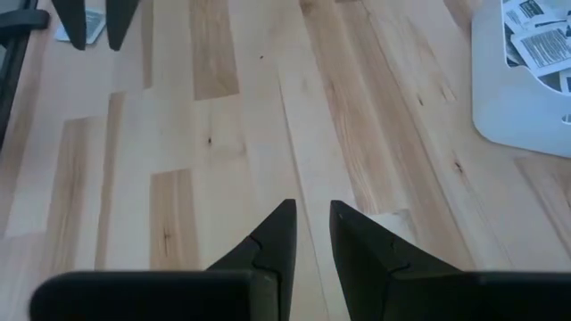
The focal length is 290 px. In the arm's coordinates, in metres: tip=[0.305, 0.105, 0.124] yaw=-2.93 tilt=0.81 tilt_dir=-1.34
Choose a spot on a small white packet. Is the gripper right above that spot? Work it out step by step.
Small white packet: at (542, 45)
Where the gripper would land: (306, 258)
Error right in the picture: about 0.240 m
Error up in the picture: about 0.200 m
Picture right, in the arm's axes = (cos(yaw), sin(yaw)) = (cos(-2.93), sin(-2.93)) = (-0.978, -0.210)
Picture up, in the arm's axes = (-sin(yaw), cos(yaw)) = (0.210, -0.978)
Move = error right * picture right + error up * picture up = 0.240 * (-0.978, -0.210) + 0.200 * (0.210, -0.978) = (-0.193, -0.246) m
Goal = tip + move = (0.305, 0.105) + (-0.193, -0.246) = (0.112, -0.141) m
Length of the move = sqrt((-0.193)^2 + (-0.246)^2) = 0.313 m
Lined up (within 0.02 m)? 0.313 >= 0.02, so no
